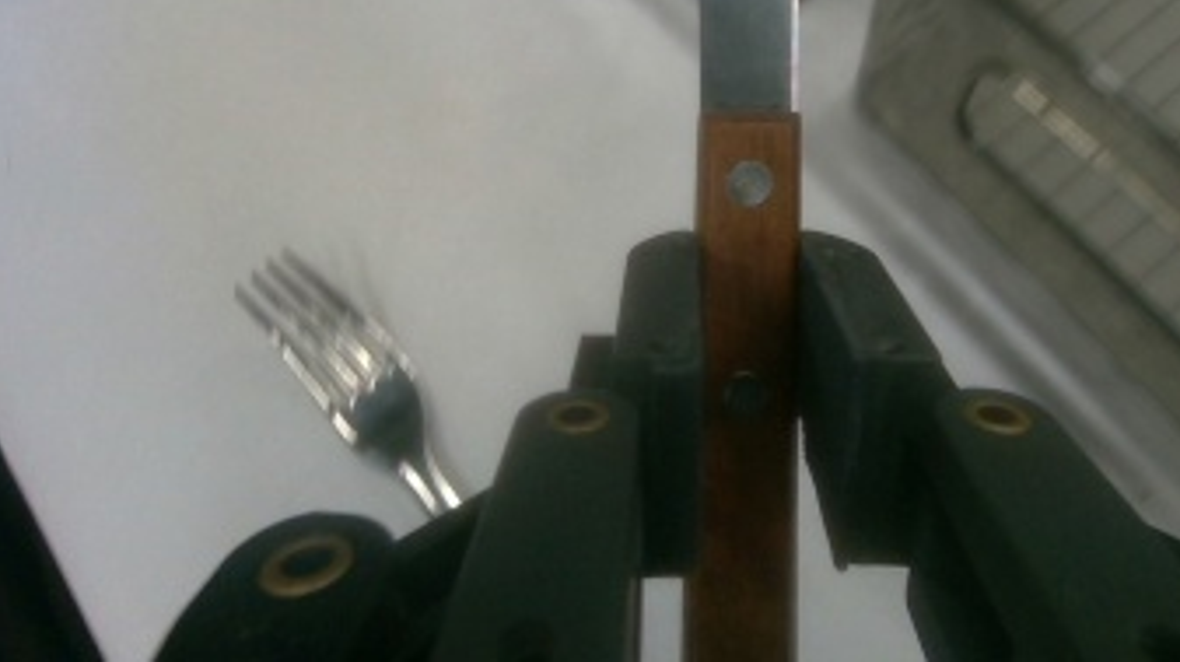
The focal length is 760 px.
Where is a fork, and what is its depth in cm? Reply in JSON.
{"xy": [348, 359], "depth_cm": 21.0}
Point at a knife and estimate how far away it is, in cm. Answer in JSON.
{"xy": [747, 488], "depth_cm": 8.9}
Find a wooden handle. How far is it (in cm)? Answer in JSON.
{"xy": [744, 583], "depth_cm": 8.9}
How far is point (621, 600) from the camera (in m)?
0.049
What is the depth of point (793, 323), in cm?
9.0
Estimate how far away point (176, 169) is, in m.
0.233
